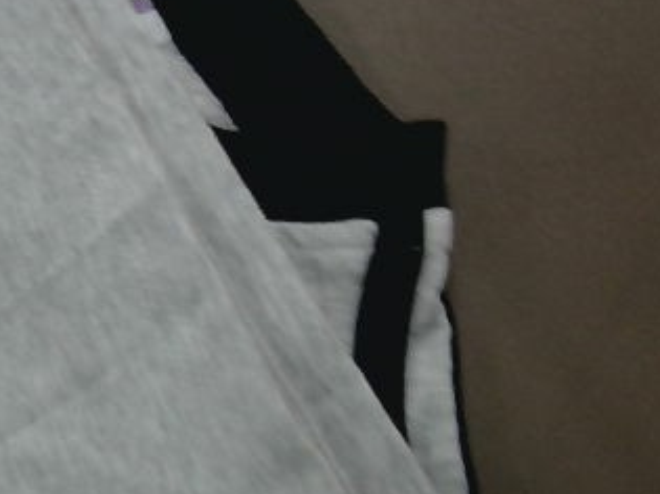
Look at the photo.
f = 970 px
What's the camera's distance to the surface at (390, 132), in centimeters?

Approximately 22.3 centimeters.

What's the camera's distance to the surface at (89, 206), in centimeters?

Approximately 22.2 centimeters.

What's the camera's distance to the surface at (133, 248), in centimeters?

Approximately 21.8 centimeters.

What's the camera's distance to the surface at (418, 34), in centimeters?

Approximately 23.2 centimeters.

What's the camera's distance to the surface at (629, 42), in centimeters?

Approximately 22.9 centimeters.

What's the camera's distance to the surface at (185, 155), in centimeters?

Approximately 22.4 centimeters.

